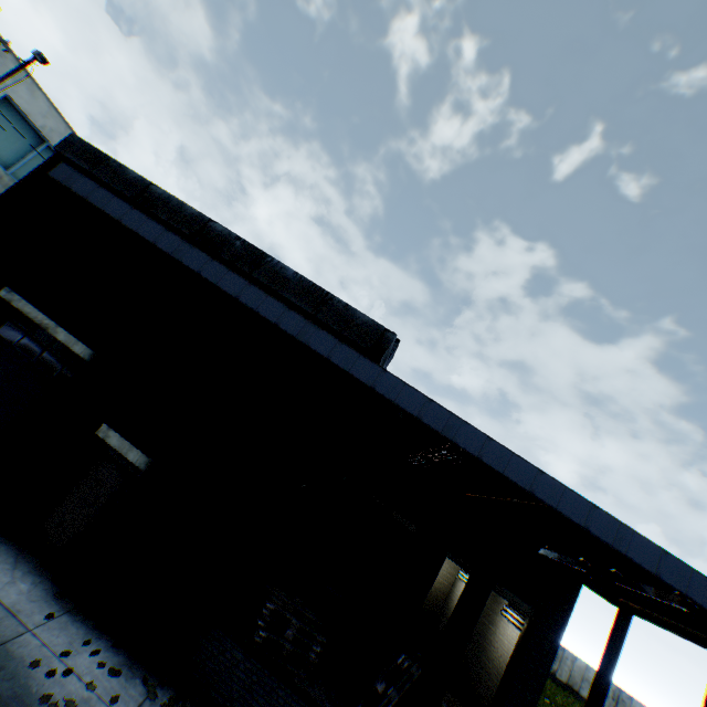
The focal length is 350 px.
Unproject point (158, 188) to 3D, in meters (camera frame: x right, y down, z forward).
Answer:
(-4.79, -4.06, 8.68)

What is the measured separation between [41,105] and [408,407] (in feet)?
70.8

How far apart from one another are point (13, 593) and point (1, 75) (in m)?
19.6

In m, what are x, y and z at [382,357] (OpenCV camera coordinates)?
(0.62, 0.08, 7.54)

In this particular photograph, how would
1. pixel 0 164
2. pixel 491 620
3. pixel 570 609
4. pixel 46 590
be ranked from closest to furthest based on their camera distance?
pixel 46 590 < pixel 570 609 < pixel 491 620 < pixel 0 164

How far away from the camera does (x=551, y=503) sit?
17.6 feet

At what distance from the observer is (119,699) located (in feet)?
16.1

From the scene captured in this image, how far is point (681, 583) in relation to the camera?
16.6 ft

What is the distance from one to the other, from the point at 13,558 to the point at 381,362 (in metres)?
7.43

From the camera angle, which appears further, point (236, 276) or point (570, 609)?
point (570, 609)

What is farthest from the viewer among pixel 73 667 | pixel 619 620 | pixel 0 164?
pixel 0 164

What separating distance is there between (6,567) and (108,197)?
6.65 m

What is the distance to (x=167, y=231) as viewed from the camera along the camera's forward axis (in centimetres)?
672

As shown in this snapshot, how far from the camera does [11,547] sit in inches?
240

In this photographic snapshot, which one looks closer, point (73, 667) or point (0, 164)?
point (73, 667)

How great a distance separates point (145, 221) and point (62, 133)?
54.2 ft

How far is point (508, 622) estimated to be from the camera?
1118cm

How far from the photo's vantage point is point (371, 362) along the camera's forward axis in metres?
5.99

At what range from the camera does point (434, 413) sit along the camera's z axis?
5746 mm

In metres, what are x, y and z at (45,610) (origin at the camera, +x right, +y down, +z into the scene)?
(-4.72, 3.94, 5.42)

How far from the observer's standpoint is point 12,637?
4719 millimetres

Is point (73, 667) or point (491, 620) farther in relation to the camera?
point (491, 620)

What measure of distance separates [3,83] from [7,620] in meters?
20.0
